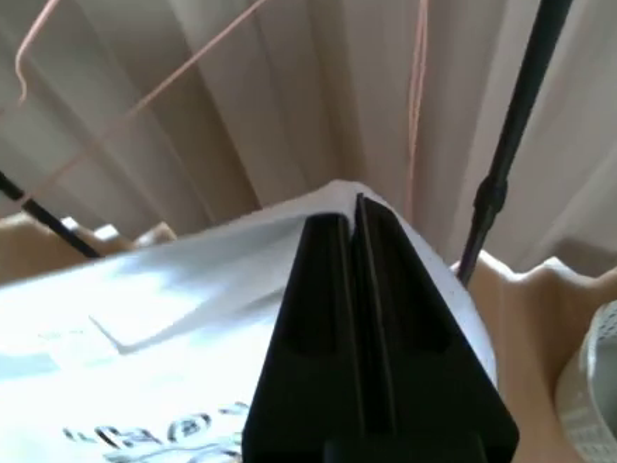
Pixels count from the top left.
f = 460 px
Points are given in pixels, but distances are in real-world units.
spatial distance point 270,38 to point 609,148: 59.4 cm.
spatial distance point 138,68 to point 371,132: 42.1 cm.
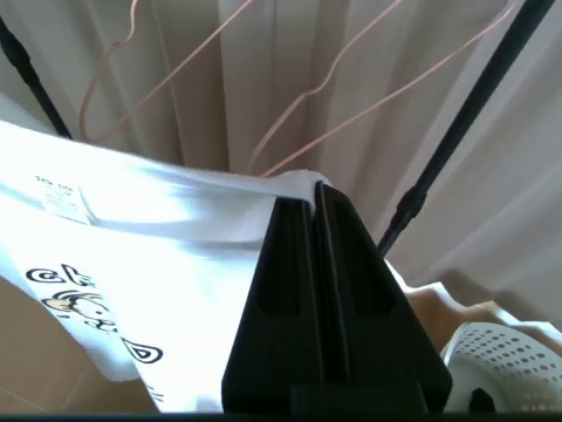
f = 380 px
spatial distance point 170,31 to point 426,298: 115.8 cm.
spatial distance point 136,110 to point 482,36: 90.0 cm.
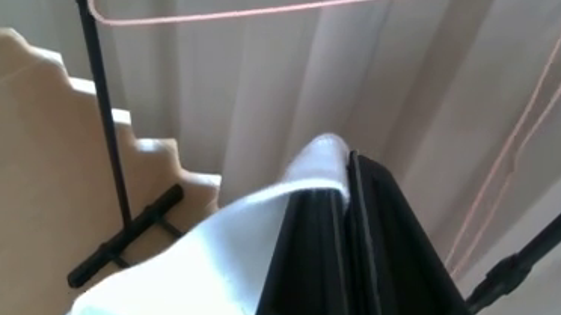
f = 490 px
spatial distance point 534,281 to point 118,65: 117.7 cm.
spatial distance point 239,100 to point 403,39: 41.8 cm.
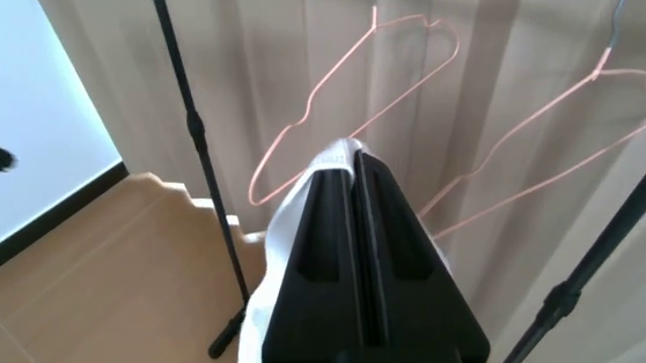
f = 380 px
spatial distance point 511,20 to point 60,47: 152.6 cm.
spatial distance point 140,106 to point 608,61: 143.9 cm.
